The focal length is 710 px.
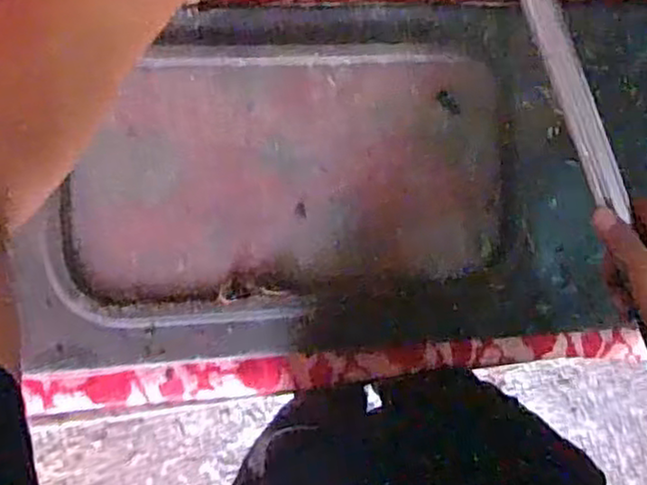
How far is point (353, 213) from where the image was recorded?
2.430 ft

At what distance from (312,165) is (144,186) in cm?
16.2

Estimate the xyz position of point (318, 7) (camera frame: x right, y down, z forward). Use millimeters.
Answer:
(-5, -246, 741)

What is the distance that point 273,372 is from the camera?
30.41 inches

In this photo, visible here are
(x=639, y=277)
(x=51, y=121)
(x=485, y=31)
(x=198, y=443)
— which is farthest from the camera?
(x=198, y=443)

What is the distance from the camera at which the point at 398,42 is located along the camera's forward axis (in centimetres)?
73.4

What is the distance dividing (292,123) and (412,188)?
14.0 centimetres

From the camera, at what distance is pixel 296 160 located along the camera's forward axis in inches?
28.87

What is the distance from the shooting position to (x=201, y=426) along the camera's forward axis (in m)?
1.424

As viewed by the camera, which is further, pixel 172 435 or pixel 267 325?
pixel 172 435

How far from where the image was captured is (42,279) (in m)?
0.735

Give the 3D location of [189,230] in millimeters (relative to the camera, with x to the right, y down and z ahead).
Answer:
(-128, -14, 741)

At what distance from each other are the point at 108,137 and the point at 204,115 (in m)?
0.091

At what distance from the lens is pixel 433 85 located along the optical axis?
728mm

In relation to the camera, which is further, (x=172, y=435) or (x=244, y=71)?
(x=172, y=435)

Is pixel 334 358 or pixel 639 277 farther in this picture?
pixel 334 358

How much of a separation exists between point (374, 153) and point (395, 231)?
8.5 cm

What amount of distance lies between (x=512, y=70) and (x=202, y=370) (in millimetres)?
445

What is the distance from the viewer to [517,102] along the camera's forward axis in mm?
728

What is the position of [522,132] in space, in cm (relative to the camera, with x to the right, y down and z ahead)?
(21.1, -11.8, 73.4)

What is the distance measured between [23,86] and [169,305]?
0.402 meters

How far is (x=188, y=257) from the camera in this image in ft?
2.429

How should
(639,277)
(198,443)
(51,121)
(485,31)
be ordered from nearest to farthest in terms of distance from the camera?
(51,121), (639,277), (485,31), (198,443)
